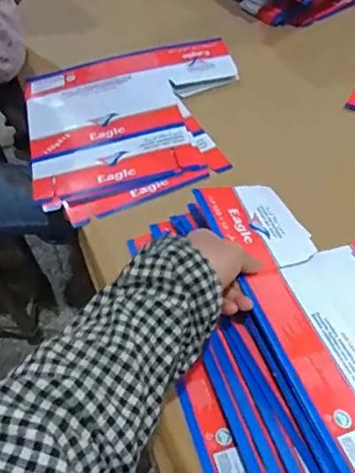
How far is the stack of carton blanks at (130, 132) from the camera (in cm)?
79.7
